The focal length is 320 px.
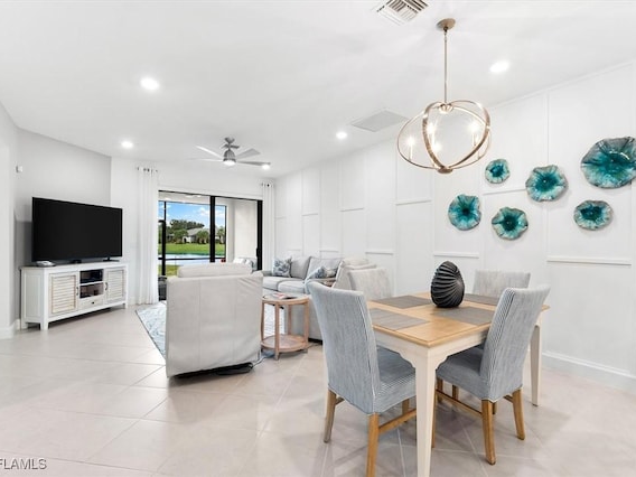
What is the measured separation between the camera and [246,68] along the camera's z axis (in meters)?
2.83

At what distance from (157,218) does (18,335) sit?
9.00ft

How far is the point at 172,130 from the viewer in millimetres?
4426

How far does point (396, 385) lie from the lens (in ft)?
5.49

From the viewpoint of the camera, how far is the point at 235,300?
9.29 feet

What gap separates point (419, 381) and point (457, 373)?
51cm

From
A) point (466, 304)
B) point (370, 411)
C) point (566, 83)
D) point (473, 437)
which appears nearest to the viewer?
point (370, 411)

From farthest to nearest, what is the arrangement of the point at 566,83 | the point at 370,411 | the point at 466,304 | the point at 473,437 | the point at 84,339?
1. the point at 84,339
2. the point at 566,83
3. the point at 466,304
4. the point at 473,437
5. the point at 370,411

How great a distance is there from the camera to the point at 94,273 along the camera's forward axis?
527 centimetres

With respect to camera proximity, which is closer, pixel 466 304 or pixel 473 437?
pixel 473 437

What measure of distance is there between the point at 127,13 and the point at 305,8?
47.5 inches

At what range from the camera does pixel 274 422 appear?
2.16 m

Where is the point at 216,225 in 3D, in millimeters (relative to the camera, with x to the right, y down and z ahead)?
(-2266, -289, 7193)

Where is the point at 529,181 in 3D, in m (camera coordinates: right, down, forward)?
(2.16, -0.58, 3.16)

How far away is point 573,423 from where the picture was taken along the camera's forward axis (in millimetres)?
2087

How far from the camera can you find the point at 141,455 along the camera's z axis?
1844 mm

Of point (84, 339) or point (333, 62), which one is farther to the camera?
point (84, 339)

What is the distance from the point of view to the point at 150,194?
6.11 metres

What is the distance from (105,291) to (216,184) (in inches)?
115

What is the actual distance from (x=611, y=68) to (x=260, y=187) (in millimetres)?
6194

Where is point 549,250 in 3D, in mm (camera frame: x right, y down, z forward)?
(2284, 116, 3052)

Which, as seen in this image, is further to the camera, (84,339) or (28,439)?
(84,339)

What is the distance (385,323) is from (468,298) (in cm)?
110
